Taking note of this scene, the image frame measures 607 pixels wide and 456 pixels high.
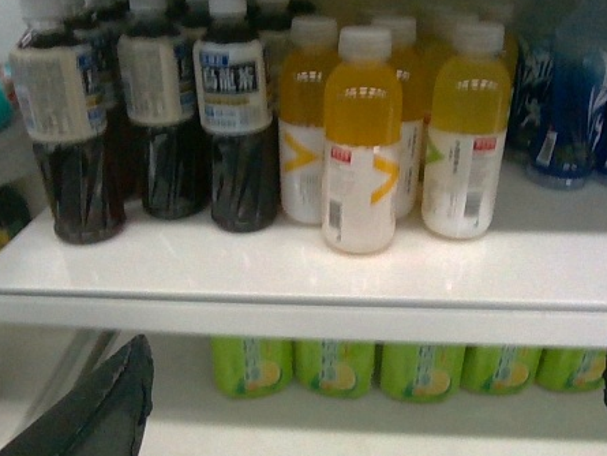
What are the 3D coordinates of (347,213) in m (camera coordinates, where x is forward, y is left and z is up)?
(0.450, -0.036, 0.011)

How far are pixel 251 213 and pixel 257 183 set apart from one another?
0.096ft

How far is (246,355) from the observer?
622 millimetres

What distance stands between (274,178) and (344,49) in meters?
0.143

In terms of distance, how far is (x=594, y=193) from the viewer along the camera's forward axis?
57.7cm

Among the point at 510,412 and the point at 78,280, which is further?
the point at 510,412

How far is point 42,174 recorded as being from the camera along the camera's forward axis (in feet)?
1.544

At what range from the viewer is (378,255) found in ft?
1.556

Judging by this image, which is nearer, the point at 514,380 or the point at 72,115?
the point at 72,115

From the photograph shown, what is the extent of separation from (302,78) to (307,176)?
85mm

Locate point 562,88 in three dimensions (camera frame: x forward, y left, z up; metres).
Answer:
(0.545, -0.265, 0.143)

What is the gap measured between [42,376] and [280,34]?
0.530 metres

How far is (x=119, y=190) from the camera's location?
0.506 m

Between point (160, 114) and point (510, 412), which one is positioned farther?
point (510, 412)

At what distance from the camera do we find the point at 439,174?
46.6 centimetres

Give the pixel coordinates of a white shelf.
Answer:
[329, 298]

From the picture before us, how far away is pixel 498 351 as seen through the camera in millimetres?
615

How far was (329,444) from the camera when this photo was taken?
0.607m
